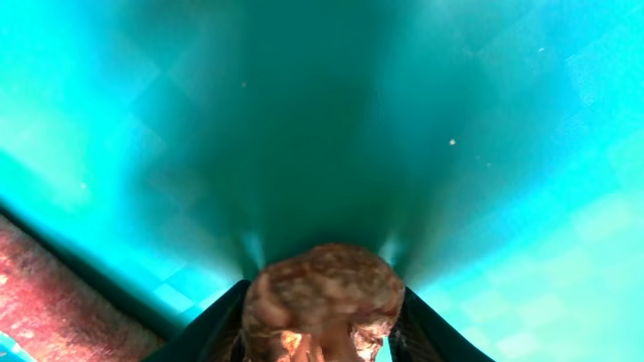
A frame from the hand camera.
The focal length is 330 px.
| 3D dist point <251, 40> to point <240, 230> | 0.048 m |
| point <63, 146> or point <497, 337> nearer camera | point <63, 146> |
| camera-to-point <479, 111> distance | 0.071 m |
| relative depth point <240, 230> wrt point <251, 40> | 0.023 m |
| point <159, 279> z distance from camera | 0.096 m |
